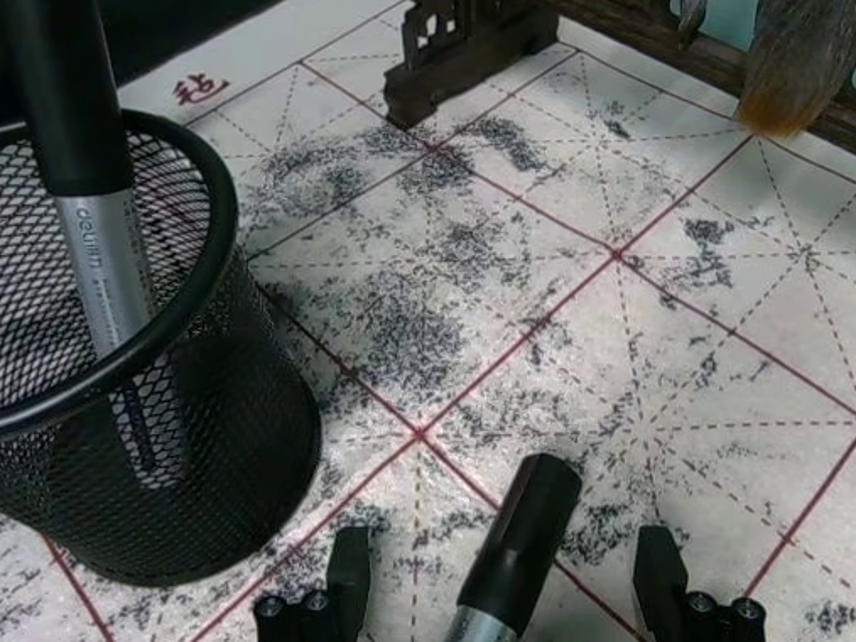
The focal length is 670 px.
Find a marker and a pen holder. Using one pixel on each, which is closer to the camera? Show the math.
Marker: pixel (503, 583), depth: about 16.6 cm
Pen holder: pixel (208, 387), depth: about 14.1 cm
Depths: 14.1 < 16.6
Closer: pen holder
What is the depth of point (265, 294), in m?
0.240
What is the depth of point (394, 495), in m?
0.196
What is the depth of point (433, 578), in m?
0.182
